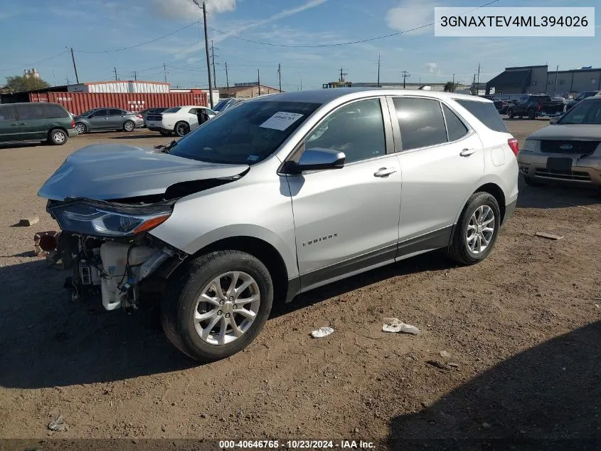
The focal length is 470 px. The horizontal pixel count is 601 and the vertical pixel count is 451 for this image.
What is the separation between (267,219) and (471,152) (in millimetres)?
2536

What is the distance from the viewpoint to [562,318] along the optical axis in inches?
151

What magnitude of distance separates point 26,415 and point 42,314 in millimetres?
1330

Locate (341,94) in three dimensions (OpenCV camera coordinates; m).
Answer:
(0.35, -1.10, 3.97)

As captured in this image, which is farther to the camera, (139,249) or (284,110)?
(284,110)

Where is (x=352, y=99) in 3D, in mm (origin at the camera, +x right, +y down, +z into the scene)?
(431, -1044, 3934)

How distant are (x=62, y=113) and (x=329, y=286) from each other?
61.4ft

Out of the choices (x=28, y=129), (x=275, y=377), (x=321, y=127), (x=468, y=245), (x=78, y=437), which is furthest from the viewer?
(x=28, y=129)

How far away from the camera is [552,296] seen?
14.0 ft

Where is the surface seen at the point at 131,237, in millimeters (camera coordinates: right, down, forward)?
(-1006, 72, 2830)

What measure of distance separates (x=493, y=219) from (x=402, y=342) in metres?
2.26

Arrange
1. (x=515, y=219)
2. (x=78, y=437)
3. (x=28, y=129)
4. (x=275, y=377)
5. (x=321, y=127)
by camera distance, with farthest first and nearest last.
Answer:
(x=28, y=129) → (x=515, y=219) → (x=321, y=127) → (x=275, y=377) → (x=78, y=437)

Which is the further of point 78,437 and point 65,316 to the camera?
point 65,316

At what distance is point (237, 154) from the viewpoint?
12.0ft

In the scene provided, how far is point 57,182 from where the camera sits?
3312 millimetres

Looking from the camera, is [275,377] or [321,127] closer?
[275,377]

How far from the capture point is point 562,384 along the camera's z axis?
2.97 meters

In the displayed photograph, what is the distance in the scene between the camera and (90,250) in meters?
3.19

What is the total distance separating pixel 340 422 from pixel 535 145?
7.60 m

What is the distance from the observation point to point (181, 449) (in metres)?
2.49

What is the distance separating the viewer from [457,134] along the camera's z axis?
4719 mm

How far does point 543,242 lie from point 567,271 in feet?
3.41

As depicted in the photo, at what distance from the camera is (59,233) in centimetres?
336
